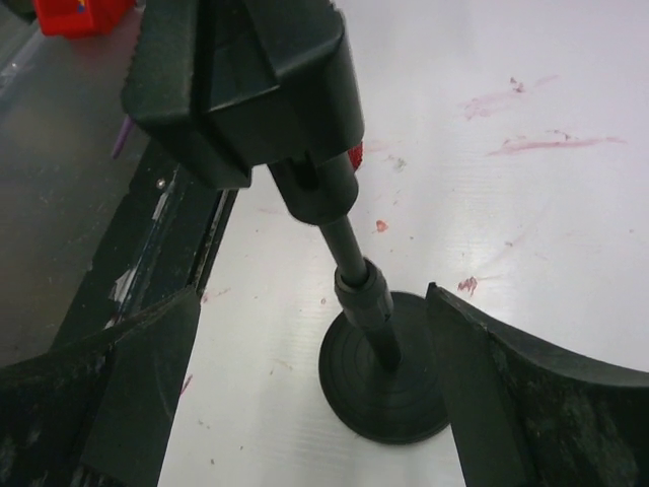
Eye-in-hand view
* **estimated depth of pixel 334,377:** 29 centimetres
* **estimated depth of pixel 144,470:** 10 centimetres
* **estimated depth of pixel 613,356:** 26 centimetres
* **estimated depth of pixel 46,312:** 40 centimetres
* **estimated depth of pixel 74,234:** 45 centimetres
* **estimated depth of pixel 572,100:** 38 centimetres
